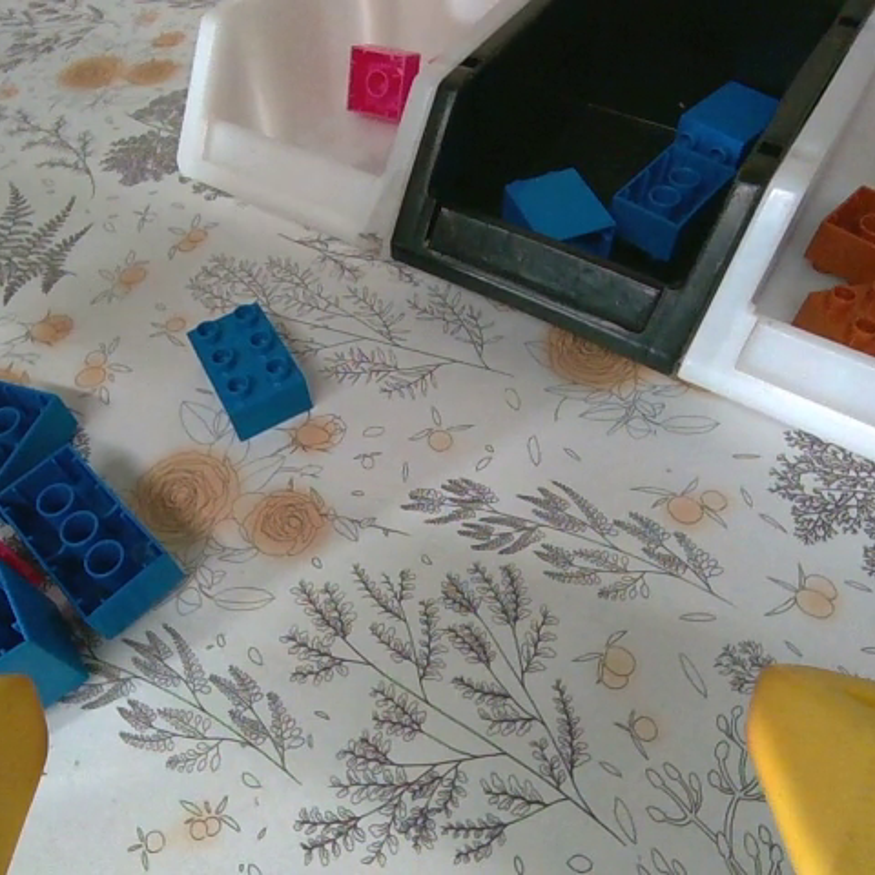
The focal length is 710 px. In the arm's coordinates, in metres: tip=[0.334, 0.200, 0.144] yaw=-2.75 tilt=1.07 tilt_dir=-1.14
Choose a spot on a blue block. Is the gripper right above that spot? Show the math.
Blue block: pixel (110, 566)
Going straight down, the gripper lands at: (434, 838)
Error right in the image ≈ -0.103 m
Error up in the image ≈ 0.081 m
Image right, in the arm's axes = (cos(yaw), sin(yaw)) = (cos(-2.75), sin(-2.75)) = (-0.924, -0.382)
Image up, in the arm's axes = (-sin(yaw), cos(yaw)) = (0.382, -0.924)
Move = error right · image right + error up · image up = -0.103 · (-0.924, -0.382) + 0.081 · (0.382, -0.924) = (0.126, -0.035) m
New position = tip + move = (0.334, 0.200) + (0.126, -0.035) = (0.460, 0.165) m
Length of the move = √(0.126² + (-0.035)²) = 0.131 m
Lined up (within 0.02 m)? 0.131 ≥ 0.02, so no
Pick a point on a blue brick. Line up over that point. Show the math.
Blue brick: pixel (11, 427)
Going straight down, the gripper lands at: (434, 838)
Error right in the image ≈ -0.154 m
Error up in the image ≈ 0.140 m
Image right, in the arm's axes = (cos(yaw), sin(yaw)) = (cos(-2.75), sin(-2.75)) = (-0.924, -0.382)
Image up, in the arm's axes = (-sin(yaw), cos(yaw)) = (0.382, -0.924)
Move = error right · image right + error up · image up = -0.154 · (-0.924, -0.382) + 0.140 · (0.382, -0.924) = (0.196, -0.071) m
New position = tip + move = (0.334, 0.200) + (0.196, -0.071) = (0.530, 0.129) m
Length of the move = √(0.196² + (-0.071)²) = 0.208 m
Lined up to begin with (within 0.02 m)? 0.208 ≥ 0.02, so no
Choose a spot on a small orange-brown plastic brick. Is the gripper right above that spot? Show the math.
Small orange-brown plastic brick: pixel (870, 232)
Going straight down, the gripper lands at: (434, 838)
Error right in the image ≈ 0.185 m
Error up in the image ≈ 0.201 m
Image right, in the arm's axes = (cos(yaw), sin(yaw)) = (cos(-2.75), sin(-2.75)) = (-0.924, -0.382)
Image up, in the arm's axes = (-sin(yaw), cos(yaw)) = (0.382, -0.924)
Move = error right · image right + error up · image up = 0.185 · (-0.924, -0.382) + 0.201 · (0.382, -0.924) = (-0.094, -0.256) m
New position = tip + move = (0.334, 0.200) + (-0.094, -0.256) = (0.240, -0.056) m
Length of the move = √((-0.094)² + (-0.256)²) = 0.273 m
Lined up (within 0.02 m)? 0.273 ≥ 0.02, so no
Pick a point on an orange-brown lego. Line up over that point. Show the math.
Orange-brown lego: pixel (866, 318)
Going straight down, the gripper lands at: (434, 838)
Error right in the image ≈ 0.165 m
Error up in the image ≈ 0.156 m
Image right, in the arm's axes = (cos(yaw), sin(yaw)) = (cos(-2.75), sin(-2.75)) = (-0.924, -0.382)
Image up, in the arm's axes = (-sin(yaw), cos(yaw)) = (0.382, -0.924)
Move = error right · image right + error up · image up = 0.165 · (-0.924, -0.382) + 0.156 · (0.382, -0.924) = (-0.093, -0.207) m
New position = tip + move = (0.334, 0.200) + (-0.093, -0.207) = (0.241, -0.007) m
Length of the move = √((-0.093)² + (-0.207)²) = 0.227 m
Lined up to begin with (within 0.02 m)? 0.227 ≥ 0.02, so no
